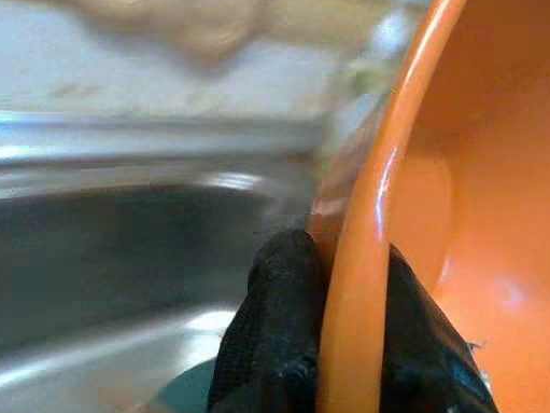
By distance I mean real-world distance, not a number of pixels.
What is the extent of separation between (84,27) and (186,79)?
0.316ft

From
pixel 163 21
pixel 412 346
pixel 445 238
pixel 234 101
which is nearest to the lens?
pixel 412 346

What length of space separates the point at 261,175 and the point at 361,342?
353mm

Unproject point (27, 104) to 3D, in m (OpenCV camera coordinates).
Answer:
(-0.196, -0.081, 0.352)

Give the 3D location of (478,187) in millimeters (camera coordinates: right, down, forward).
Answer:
(81, -8, 170)

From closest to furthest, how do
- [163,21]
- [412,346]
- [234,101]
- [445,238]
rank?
[412,346], [445,238], [163,21], [234,101]

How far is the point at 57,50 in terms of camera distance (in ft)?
1.14

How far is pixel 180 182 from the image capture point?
35.8 cm

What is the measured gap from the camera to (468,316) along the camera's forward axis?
17.1 cm

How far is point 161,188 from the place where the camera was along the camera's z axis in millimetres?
351

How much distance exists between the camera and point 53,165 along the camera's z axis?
0.34m

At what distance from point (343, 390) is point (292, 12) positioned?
461 mm

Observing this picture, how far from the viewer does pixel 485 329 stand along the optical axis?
17.1 centimetres

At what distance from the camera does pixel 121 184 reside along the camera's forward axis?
33.5cm

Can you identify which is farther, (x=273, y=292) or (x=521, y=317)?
(x=521, y=317)

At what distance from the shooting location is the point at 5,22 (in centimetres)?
32.3

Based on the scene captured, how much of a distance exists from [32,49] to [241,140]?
0.623ft

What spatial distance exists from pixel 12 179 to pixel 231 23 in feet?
0.74

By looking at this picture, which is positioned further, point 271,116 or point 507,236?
point 271,116

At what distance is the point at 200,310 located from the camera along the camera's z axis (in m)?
0.40

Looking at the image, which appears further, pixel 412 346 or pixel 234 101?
pixel 234 101

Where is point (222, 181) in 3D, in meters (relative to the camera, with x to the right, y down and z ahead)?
(-0.045, -0.021, 0.375)

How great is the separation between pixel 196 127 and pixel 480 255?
1.026 feet
